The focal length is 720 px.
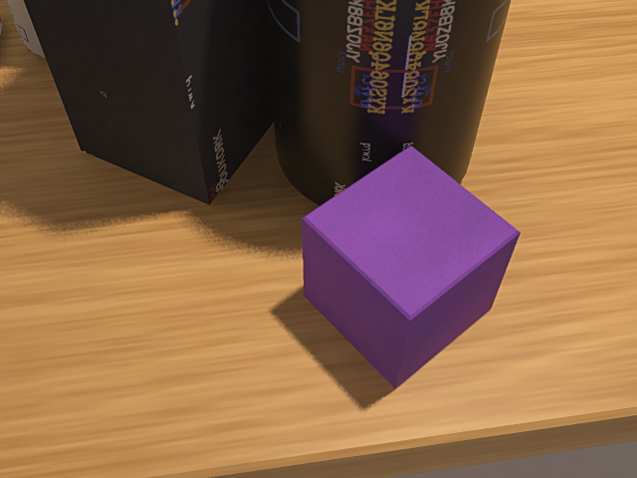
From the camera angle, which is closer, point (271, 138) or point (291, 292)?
point (291, 292)

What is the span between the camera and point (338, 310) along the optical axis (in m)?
0.230

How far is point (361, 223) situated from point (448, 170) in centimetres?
5.6

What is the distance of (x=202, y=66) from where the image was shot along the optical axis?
0.228m

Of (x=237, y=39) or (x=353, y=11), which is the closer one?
(x=353, y=11)

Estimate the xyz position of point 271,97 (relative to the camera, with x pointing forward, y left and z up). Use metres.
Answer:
(0.285, 0.019, 0.056)

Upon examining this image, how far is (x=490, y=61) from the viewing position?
0.224 m

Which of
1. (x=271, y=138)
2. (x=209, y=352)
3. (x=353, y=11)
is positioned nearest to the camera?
(x=353, y=11)

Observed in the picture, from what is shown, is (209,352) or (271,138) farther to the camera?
(271,138)

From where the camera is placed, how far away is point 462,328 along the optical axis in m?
0.236

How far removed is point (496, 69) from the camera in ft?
1.042

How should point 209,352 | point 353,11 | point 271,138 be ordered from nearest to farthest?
point 353,11
point 209,352
point 271,138

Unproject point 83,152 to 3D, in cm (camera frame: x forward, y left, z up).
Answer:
(28.8, 9.3, 3.4)

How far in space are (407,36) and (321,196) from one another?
0.079m

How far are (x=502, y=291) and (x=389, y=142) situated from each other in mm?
67

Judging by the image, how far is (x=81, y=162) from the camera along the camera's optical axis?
28.5 cm

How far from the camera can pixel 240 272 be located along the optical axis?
0.255m

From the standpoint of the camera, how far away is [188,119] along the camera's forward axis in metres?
0.236

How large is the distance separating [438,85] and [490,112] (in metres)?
0.097

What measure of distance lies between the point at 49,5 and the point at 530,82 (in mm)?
196

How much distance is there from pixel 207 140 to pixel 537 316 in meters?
0.128

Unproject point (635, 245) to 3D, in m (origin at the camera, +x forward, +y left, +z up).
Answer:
(0.262, -0.115, -0.002)

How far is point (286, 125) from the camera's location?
0.249m
